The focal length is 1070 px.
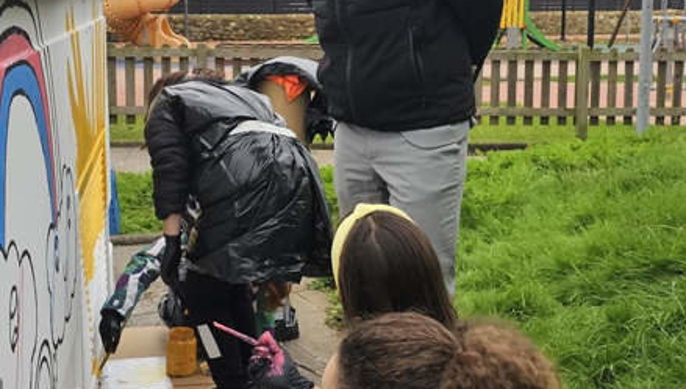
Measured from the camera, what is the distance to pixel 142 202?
718 cm

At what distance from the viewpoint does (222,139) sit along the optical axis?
3472 mm

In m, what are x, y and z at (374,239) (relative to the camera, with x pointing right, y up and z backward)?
(0.07, -0.10, -2.47)

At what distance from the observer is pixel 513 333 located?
5.70 feet

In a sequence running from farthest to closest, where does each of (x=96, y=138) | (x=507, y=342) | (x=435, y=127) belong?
(x=96, y=138), (x=435, y=127), (x=507, y=342)

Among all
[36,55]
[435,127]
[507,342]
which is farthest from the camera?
[435,127]

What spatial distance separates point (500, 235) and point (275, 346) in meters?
3.57

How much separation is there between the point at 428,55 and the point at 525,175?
3.93 m

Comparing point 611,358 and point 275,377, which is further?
point 611,358

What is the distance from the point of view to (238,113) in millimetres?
3521

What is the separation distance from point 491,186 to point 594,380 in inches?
124

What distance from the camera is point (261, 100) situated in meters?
3.68

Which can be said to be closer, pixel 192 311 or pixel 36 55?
pixel 36 55

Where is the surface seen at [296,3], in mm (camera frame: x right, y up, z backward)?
(-1698, 6940, -38908)

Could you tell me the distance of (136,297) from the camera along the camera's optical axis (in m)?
3.78

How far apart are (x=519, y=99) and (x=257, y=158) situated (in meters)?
11.5

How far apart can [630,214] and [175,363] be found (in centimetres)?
223

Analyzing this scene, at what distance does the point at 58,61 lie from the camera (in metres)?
2.77

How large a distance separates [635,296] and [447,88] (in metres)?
1.36

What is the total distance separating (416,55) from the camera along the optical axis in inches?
127

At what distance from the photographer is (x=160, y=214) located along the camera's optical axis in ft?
11.4

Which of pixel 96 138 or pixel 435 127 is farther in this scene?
pixel 96 138

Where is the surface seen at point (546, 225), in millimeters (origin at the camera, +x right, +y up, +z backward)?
(1050, -161, -5517)
